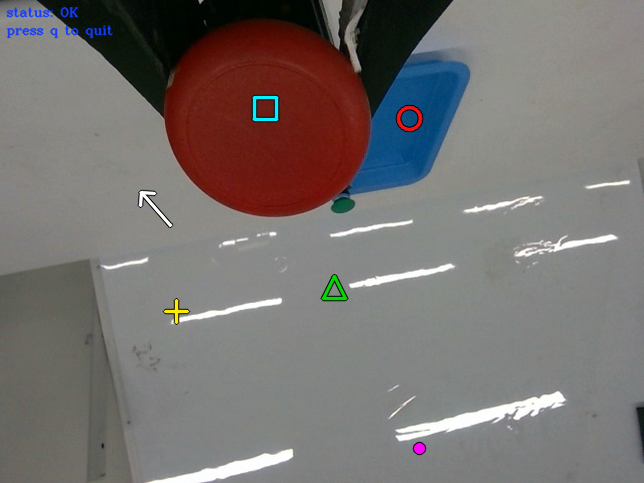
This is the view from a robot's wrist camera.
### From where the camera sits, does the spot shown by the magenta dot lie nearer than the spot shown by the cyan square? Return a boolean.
false

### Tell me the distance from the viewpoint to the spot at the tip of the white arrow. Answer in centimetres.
approx. 62.7 centimetres

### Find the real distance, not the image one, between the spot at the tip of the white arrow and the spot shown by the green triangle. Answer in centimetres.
approx. 40.7 centimetres

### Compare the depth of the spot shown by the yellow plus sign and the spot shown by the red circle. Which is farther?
the spot shown by the yellow plus sign

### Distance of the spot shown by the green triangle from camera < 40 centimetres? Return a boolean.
false

